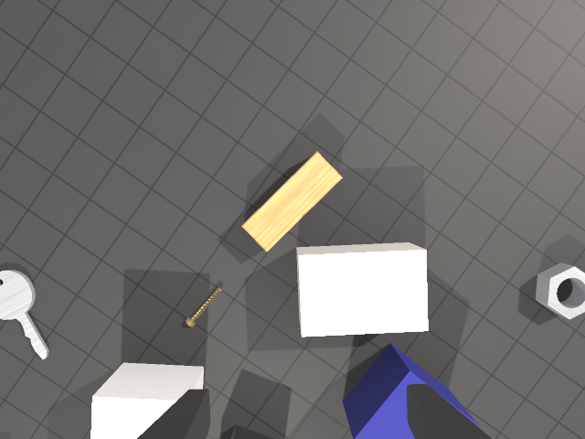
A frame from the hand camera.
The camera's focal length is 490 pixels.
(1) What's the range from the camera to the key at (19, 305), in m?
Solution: 0.274 m
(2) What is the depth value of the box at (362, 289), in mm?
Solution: 245 mm
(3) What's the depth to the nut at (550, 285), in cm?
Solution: 26.9 cm
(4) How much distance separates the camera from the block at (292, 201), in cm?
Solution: 25.8 cm
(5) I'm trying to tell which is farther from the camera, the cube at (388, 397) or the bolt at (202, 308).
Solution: the bolt
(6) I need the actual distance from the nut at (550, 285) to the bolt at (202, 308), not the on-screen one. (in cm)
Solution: 19.3 cm
